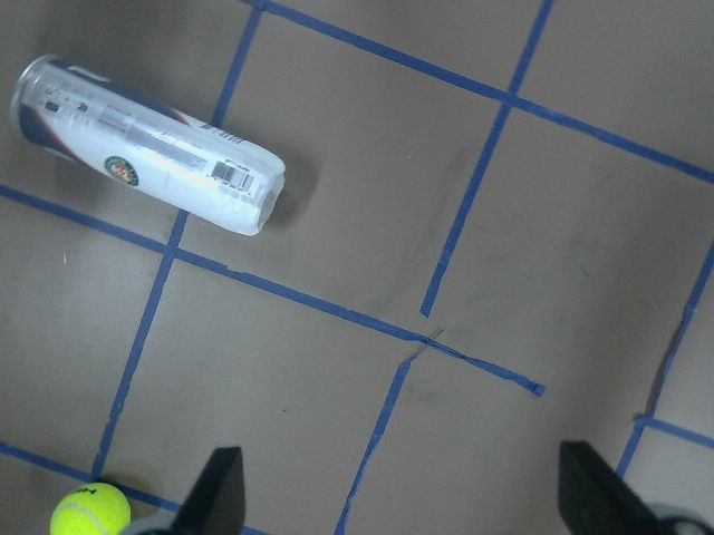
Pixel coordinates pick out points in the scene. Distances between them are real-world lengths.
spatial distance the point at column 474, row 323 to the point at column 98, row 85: 38.3 centimetres
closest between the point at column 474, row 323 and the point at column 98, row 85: the point at column 98, row 85
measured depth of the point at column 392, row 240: 48.4 centimetres
